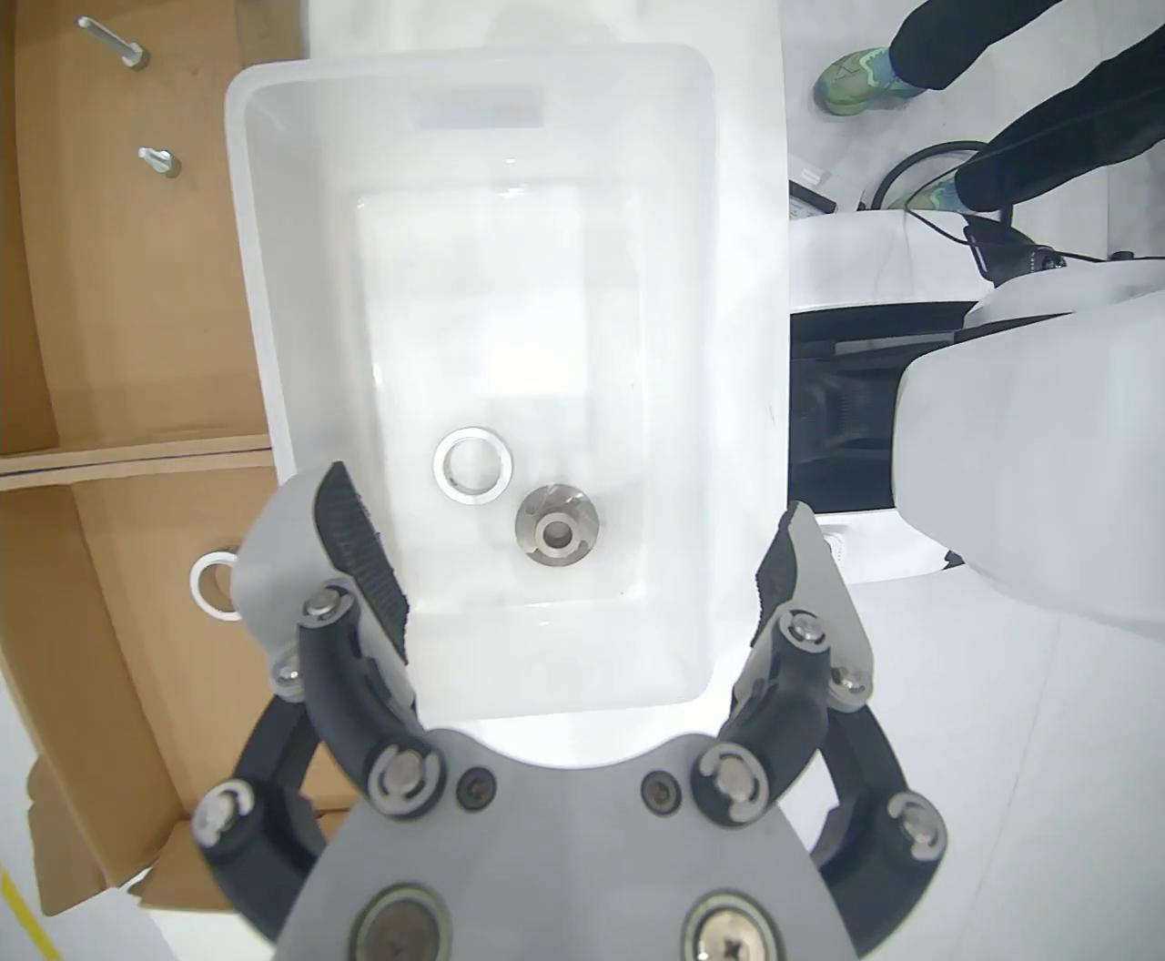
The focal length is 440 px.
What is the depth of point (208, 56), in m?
0.229
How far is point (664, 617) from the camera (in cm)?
29.4
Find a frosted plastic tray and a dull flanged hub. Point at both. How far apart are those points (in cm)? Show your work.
Frosted plastic tray: at (253, 271), depth: about 17.2 cm
Dull flanged hub: at (555, 531), depth: about 28.5 cm
Gap across the image: about 16.9 cm
Depth gap = 28.5 - 17.2 = 11.3 cm
Distance = sqrt(gap across the image^2 + depth gap^2) = sqrt(16.9^2 + 11.3^2) = 20.3 cm
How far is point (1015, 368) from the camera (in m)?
0.240
